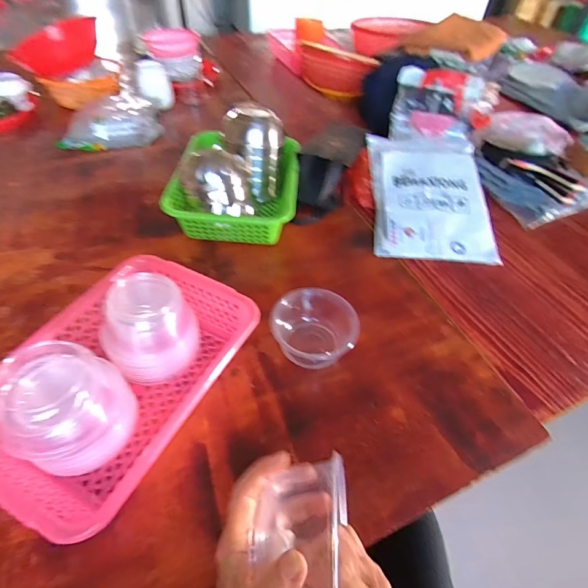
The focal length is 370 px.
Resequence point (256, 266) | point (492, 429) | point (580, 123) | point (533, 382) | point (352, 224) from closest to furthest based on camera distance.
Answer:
point (492, 429) < point (533, 382) < point (256, 266) < point (352, 224) < point (580, 123)

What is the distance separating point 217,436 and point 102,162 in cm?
69.8

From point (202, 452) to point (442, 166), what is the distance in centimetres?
69.0

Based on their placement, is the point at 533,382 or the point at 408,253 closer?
the point at 533,382

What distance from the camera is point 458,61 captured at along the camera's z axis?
968 mm

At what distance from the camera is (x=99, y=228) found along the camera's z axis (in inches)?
27.11

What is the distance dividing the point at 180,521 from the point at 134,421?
0.13m

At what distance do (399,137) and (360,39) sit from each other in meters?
0.73

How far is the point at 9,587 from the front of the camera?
34.4 cm

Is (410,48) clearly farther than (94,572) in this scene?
Yes

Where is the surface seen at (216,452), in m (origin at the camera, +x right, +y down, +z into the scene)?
(-0.090, 0.186, 0.431)

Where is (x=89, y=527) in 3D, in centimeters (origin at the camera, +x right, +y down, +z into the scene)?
(-18.1, 20.6, 32.4)

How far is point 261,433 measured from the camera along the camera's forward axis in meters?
0.45

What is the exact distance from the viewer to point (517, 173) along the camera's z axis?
81.2 cm

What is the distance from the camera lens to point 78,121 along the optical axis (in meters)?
0.86

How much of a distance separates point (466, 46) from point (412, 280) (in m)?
0.82

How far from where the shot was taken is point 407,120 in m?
0.83

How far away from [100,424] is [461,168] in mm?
765

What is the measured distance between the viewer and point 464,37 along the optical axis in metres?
1.02

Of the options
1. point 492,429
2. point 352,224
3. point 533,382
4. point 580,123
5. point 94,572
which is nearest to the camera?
point 94,572

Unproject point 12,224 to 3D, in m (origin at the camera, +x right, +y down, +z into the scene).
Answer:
(-0.519, -0.127, 0.678)

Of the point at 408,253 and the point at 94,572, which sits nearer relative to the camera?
the point at 94,572

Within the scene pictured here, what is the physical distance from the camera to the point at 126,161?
32.72 inches
